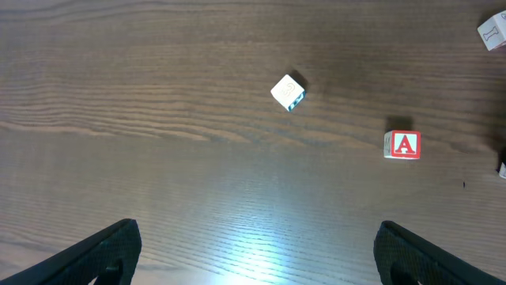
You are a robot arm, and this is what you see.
Is it untrue that the cube at [492, 28] is not right of the block at [403, 141]?
1) yes
2) no
1
If a detector's box for the cube at [492, 28] landed squarely on the block at [403, 141], is the box displaced to the left or right of where it belongs?
1) right
2) left
2
